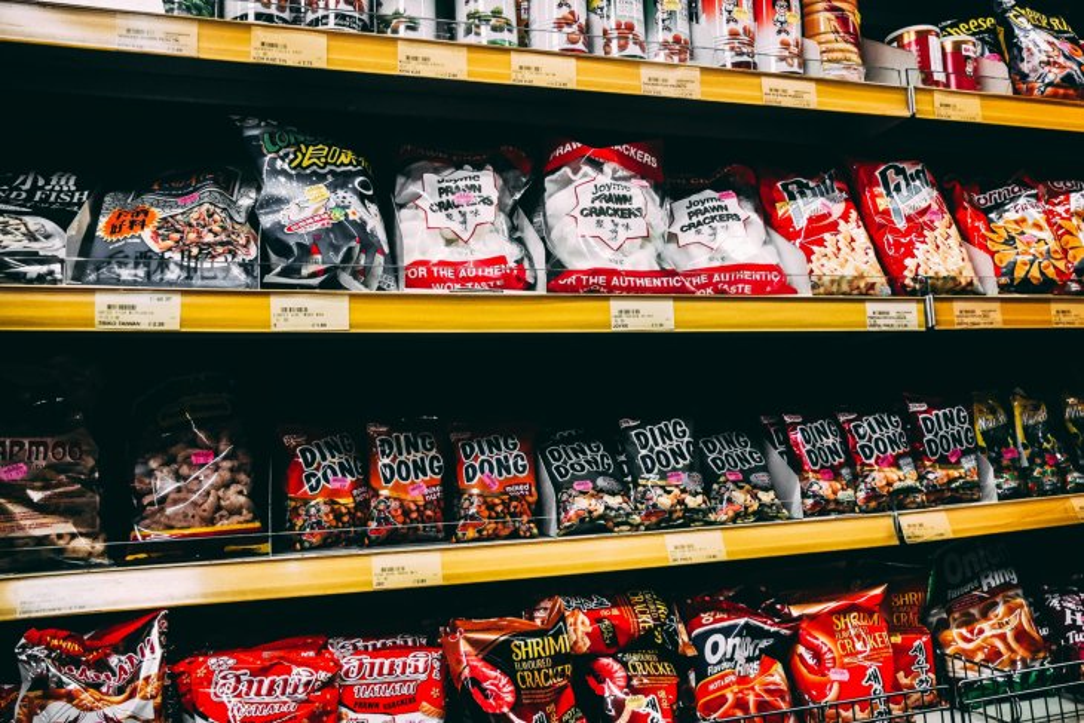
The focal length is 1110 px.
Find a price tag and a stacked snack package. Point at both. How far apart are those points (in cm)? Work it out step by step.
Price tag: at (137, 312), depth ≈ 119.3 cm
Stacked snack package: at (821, 232), depth ≈ 157.7 cm
Offset in the image plane ≈ 84.4 cm
Depth offset = 157.7 - 119.3 = 38.4 cm
Total distance = sqrt(offset in the image plane^2 + depth offset^2) = sqrt(84.4^2 + 38.4^2) = 92.7 cm
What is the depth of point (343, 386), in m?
1.612
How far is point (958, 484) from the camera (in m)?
1.580
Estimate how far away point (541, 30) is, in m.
1.409
